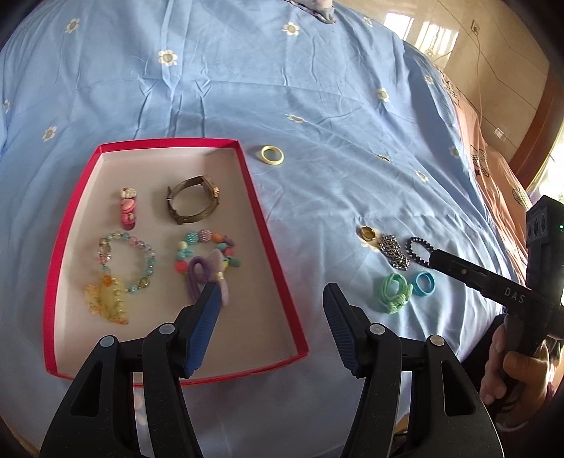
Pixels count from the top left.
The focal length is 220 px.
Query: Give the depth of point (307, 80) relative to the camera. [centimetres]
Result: 44.8 centimetres
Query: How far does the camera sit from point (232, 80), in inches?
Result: 15.9 inches
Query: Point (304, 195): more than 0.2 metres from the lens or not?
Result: yes
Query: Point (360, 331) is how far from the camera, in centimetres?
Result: 7.3 centimetres
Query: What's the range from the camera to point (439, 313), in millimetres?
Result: 194 millimetres
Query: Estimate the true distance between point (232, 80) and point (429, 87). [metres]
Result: 0.691 metres
